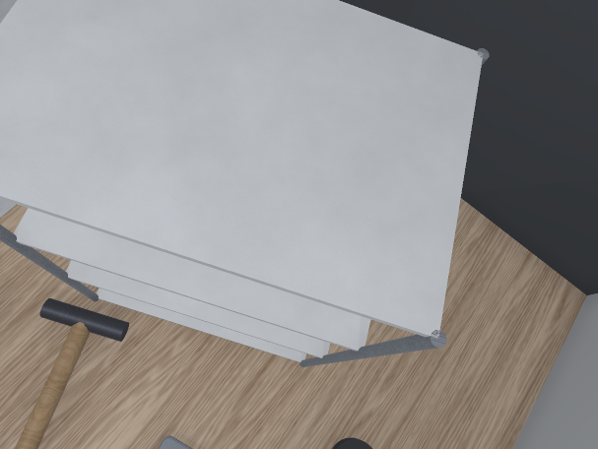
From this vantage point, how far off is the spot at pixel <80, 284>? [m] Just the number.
0.530
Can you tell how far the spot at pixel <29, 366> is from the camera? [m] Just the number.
0.575
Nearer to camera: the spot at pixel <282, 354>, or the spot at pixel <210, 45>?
spot at pixel <210, 45>
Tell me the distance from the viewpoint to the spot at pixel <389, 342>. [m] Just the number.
0.314
